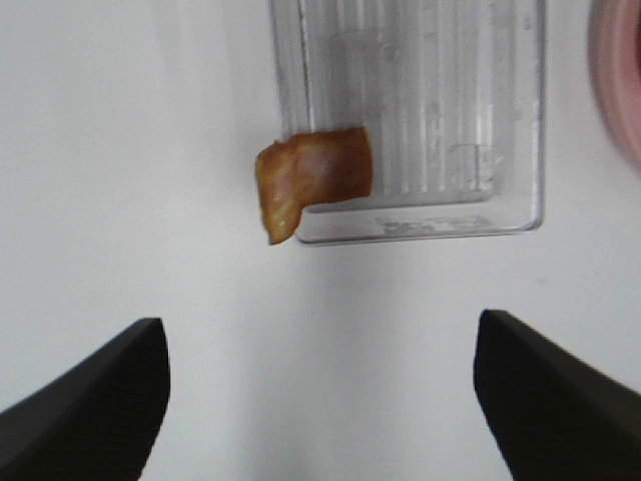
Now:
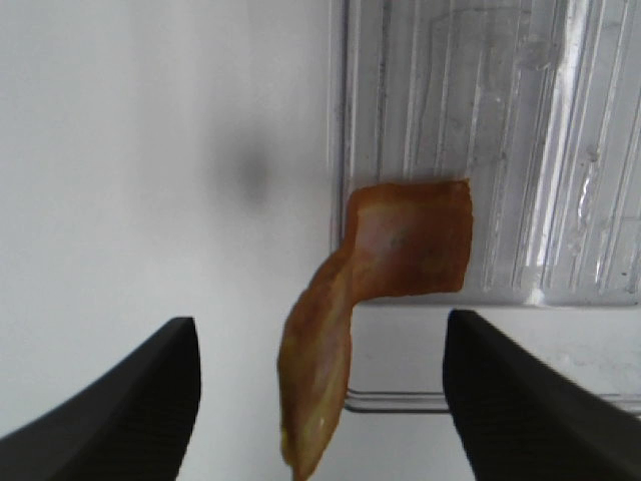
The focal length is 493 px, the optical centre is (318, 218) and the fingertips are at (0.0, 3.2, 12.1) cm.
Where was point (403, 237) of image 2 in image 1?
[331, 166]
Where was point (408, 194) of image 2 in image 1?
[329, 138]
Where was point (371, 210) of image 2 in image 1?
[309, 148]
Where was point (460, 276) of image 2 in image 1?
[368, 185]
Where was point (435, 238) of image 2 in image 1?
[350, 164]
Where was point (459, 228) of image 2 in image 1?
[363, 156]
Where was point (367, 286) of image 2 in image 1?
[311, 195]
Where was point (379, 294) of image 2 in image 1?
[320, 201]
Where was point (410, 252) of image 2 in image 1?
[336, 174]
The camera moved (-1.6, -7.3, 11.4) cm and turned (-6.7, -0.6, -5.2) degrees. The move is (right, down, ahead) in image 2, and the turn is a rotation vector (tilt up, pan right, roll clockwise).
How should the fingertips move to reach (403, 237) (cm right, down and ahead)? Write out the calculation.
In image 1: (331, 166)
Lens distortion: small
Corrected for the turn = (331, 166) rotated by (6.7, 0.6, 5.2) degrees = (344, 108)
Shift in y = 108 − 237 = -129 px
Pixels from centre = 108 − 218 = -110 px
Depth = (focal length × move down − pixels from centre × move ahead) / shift = (493 × (-7.3) − (-110) × 11.4) / (-129) = (-3598.9 − (-1254)) / (-129) = -2344.9 / (-129) = 18.2 cm
Right of the camera = (x − centre x) × depth / focal length = (403 − 318) × 18.2 / 493 = 3.1 cm
Down from the camera = (y − centre y) × depth / focal length = (237 − 218) × 18.2 / 493 = 0.7 cm
Offset = (right, down, depth) − fingertips = (3.1, 0.7, 18.2) − (0.0, 3.2, 12.1) = (3.1, -2.5, 6.1) cm
Between the fingers? no
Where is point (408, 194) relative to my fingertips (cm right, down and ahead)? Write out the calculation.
In image 1: (329, 138)
Lens distortion: small
Corrected for the turn = (329, 138) rotated by (6.7, 0.6, 5.2) degrees = (345, 79)
Shift in y = 79 − 194 = -115 px
Pixels from centre = 79 − 218 = -139 px
Depth = (focal length × move down − pixels from centre × move ahead) / shift = (493 × (-7.3) − (-139) × 11.4) / (-115) = (-3598.9 − (-1584.6)) / (-115) = -2014.3 / (-115) = 17.5 cm
Right of the camera = (x − centre x) × depth / focal length = (408 − 318) × 17.5 / 493 = 3.2 cm
Down from the camera = (y − centre y) × depth / focal length = (194 − 218) × 17.5 / 493 = -0.9 cm
Offset = (right, down, depth) − fingertips = (3.2, -0.9, 17.5) − (0.0, 3.2, 12.1) = (3.2, -4.1, 5.4) cm
Between the fingers? no
